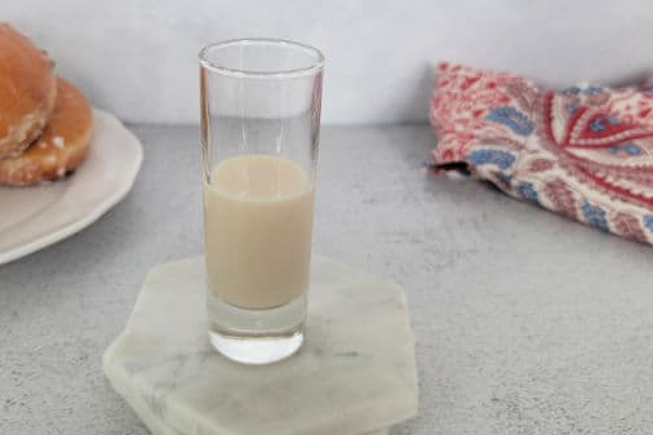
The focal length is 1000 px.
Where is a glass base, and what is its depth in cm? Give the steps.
Location: (256, 331)
Opposite edges: (209, 329), (303, 332)
Size in the image = √((303 - 209)² + (332 - 329)²) = 94 px
Physical size ≈ 3.1 cm
Distance = focal length × physical size / size in the image = 1000 × 3.1 / 94 = 33.0 cm
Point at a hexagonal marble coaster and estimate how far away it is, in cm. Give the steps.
Location: (278, 395)
Opposite edges: (107, 377), (414, 377)
Size in the image = 414 - 107 = 307 px
Physical size ≈ 9.9 cm
Distance = focal length × physical size / size in the image = 1000 × 9.9 / 307 = 32.2 cm
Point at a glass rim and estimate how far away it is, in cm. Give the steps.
Location: (262, 72)
Opposite edges: (199, 57), (323, 60)
Size in the image = √((323 - 199)² + (60 - 57)²) = 124 px
Physical size ≈ 4.0 cm
Distance = focal length × physical size / size in the image = 1000 × 4.0 / 124 = 32.3 cm
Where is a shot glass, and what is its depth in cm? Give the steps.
Location: (258, 191)
Opposite edges: (256, 364), (261, 39)
Size in the image = √((261 - 256)² + (364 - 39)²) = 325 px
Physical size ≈ 10.7 cm
Distance = focal length × physical size / size in the image = 1000 × 10.7 / 325 = 32.9 cm
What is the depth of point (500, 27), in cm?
57.0
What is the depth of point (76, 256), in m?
0.44
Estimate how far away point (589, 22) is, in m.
0.57
